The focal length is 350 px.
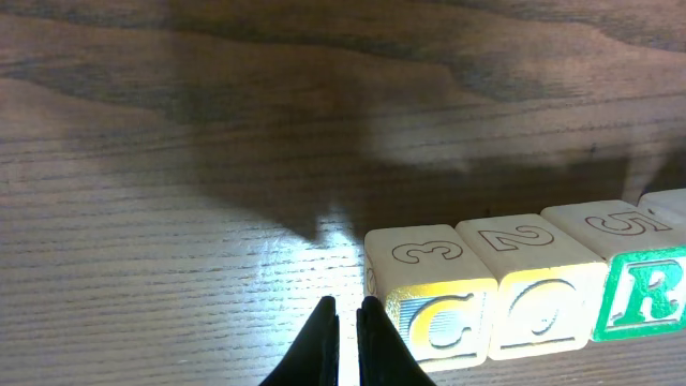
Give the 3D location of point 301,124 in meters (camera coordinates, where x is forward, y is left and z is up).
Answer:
(0.098, 0.012, 0.019)

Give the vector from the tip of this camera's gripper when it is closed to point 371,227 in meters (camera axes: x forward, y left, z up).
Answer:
(0.017, -0.009, 0.023)

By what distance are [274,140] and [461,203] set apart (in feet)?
0.20

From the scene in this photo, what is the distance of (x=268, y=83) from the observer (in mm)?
93

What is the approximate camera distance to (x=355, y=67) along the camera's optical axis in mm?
94

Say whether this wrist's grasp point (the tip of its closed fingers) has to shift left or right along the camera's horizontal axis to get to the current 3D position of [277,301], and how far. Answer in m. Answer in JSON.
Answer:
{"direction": "left", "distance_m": 0.022}

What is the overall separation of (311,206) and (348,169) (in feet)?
0.05

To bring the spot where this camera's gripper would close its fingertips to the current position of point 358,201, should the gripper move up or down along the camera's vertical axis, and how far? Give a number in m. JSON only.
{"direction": "up", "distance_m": 0.031}

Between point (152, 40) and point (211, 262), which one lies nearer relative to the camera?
point (152, 40)

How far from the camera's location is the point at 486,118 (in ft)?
0.34

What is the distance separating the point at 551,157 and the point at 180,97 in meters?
0.11

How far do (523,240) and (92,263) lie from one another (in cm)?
12.9

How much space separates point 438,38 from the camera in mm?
93

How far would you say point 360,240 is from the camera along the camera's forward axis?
11.3 centimetres

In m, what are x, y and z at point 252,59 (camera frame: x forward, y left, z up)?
(0.090, 0.024, 0.035)

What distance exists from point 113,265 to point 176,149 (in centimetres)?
4.4

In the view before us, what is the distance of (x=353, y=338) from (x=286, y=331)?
0.02 meters

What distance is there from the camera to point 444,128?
0.337 ft

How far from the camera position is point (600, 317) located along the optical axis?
3.74 inches

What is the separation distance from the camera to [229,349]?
0.12 m

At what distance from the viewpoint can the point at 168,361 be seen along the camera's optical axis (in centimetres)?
12.2

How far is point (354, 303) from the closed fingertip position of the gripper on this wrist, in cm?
2.8

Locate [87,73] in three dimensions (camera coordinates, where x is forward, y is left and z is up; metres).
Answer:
(0.087, 0.065, 0.030)

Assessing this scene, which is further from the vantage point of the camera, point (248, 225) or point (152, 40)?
point (248, 225)
